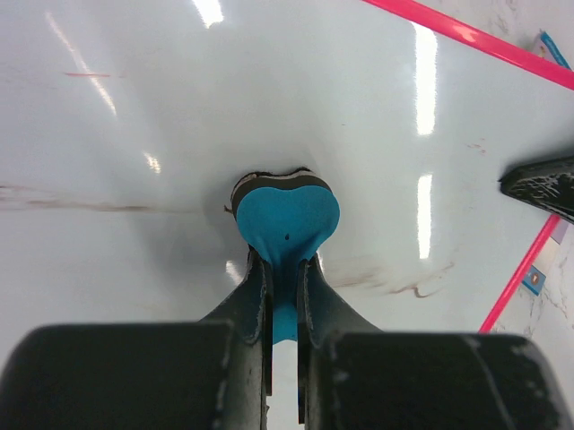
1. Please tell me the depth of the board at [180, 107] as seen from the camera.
5.0 inches
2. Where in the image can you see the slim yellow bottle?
There isn't a slim yellow bottle in this view.
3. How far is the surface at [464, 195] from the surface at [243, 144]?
4.0 inches
